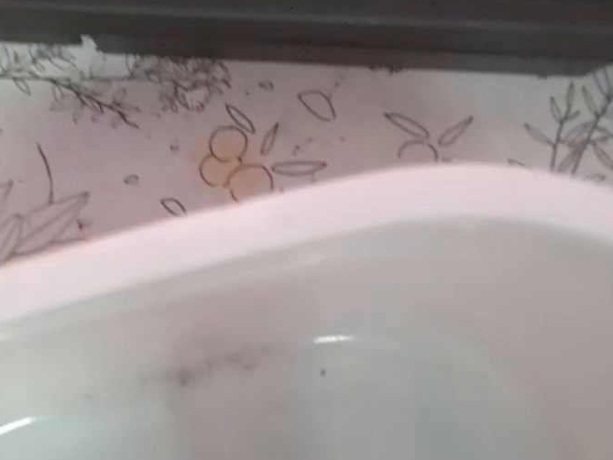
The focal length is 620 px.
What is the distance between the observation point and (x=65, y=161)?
12.9cm

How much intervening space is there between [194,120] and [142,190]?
0.019m

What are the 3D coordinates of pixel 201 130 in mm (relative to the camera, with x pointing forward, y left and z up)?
(135, 24, 21)

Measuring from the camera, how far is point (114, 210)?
0.129 m

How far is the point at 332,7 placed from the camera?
11.8 cm

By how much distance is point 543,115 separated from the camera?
0.147m

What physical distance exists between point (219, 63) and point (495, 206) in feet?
0.268

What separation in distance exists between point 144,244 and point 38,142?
0.078 meters

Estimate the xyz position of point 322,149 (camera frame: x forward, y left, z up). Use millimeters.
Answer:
(138, -2, 17)

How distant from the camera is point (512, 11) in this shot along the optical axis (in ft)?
0.403

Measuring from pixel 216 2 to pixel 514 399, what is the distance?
3.51 inches

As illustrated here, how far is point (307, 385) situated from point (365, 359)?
12mm

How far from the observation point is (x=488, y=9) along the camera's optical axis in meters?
0.122

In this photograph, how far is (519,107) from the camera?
146 mm

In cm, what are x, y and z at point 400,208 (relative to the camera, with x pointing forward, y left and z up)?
(7.2, -1.0, 0.3)

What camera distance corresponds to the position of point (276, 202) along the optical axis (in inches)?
2.73

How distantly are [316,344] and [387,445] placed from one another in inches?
0.88

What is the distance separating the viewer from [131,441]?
121 mm
